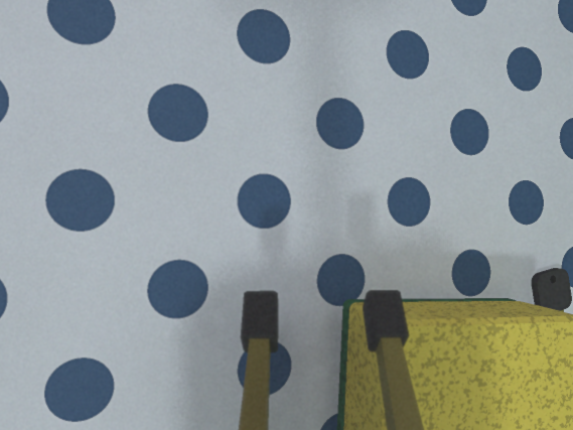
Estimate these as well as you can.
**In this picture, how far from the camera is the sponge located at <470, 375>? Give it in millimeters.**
151 mm

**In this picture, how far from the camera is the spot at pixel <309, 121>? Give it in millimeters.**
175 mm

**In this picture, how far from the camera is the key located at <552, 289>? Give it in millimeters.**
208 mm

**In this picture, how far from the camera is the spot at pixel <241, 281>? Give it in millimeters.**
167 mm

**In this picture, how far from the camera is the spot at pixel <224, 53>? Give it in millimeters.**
165 mm

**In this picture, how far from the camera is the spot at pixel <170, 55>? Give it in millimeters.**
159 mm

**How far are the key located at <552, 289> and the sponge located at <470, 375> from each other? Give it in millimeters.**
91 mm

